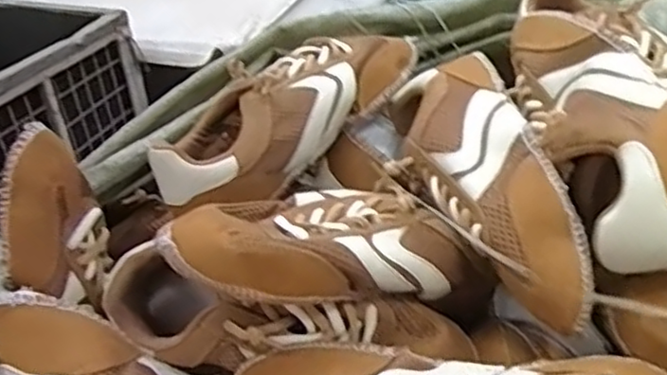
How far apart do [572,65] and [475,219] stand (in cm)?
12.5

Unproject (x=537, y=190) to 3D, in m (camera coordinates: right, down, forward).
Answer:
(0.113, 0.002, 0.371)

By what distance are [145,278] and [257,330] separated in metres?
0.130

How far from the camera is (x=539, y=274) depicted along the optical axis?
0.362 meters

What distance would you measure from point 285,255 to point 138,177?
7.61 inches

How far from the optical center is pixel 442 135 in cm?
43.7

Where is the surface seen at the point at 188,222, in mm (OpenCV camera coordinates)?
(-79, 19, 366)

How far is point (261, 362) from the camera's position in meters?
0.375

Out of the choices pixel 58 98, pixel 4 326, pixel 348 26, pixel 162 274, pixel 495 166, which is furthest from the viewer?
pixel 58 98

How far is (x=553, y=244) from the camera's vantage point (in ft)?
1.179

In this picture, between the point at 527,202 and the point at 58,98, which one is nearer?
the point at 527,202

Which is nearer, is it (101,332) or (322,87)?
(101,332)

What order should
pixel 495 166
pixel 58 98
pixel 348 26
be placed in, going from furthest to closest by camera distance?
pixel 58 98, pixel 348 26, pixel 495 166

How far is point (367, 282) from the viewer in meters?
0.374

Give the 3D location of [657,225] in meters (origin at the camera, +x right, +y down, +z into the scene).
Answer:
(0.162, 0.019, 0.336)

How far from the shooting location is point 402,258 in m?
0.379

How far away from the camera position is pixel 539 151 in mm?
392

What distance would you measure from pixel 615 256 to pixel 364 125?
0.225 meters

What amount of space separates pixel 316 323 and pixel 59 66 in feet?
4.206

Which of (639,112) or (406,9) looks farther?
(406,9)

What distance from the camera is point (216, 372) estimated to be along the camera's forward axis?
0.399 m

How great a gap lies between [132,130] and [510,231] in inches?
11.43

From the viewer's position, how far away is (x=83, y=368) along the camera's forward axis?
33.2 centimetres
